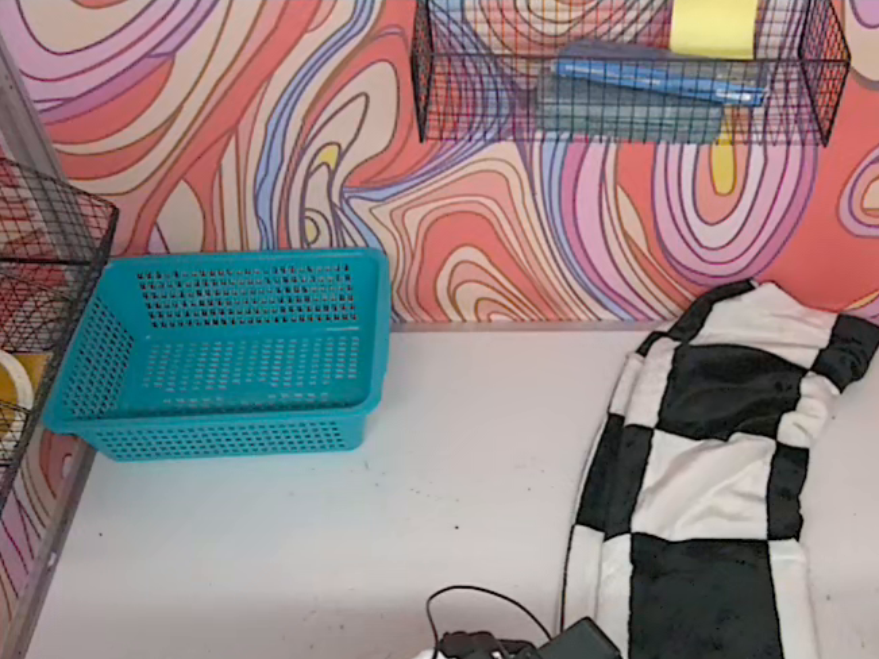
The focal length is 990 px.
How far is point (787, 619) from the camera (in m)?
0.97
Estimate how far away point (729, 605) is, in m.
0.97
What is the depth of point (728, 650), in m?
0.94
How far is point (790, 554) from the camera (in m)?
1.00
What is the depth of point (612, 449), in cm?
109.3
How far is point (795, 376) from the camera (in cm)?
113.1
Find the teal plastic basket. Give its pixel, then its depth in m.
(300, 362), 1.194 m
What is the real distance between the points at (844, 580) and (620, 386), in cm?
33.1
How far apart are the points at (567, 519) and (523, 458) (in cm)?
9.5
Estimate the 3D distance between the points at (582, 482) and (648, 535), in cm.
9.9
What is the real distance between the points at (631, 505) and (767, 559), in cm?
14.9
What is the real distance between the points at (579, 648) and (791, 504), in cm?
43.2
